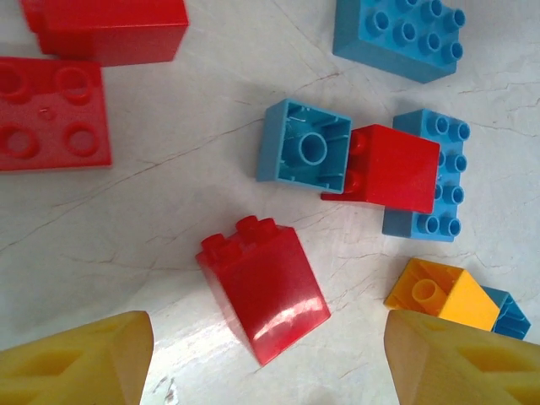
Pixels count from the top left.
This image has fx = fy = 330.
1. Does a forward move of 1.1 inches take the gripper's fingertips past the yellow brick near 443,291? Yes or no?
No.
2. quick one: does the blue brick near 407,38 have to move left or right to line up with the gripper?
Left.
3. the spot where the blue brick near 407,38 is: what camera-relative move (left/right, up/down, forward/back) gets the yellow brick near 443,291 there? A rough figure will do.
Left: 1 inch, up: 5 inches, back: 0 inches.
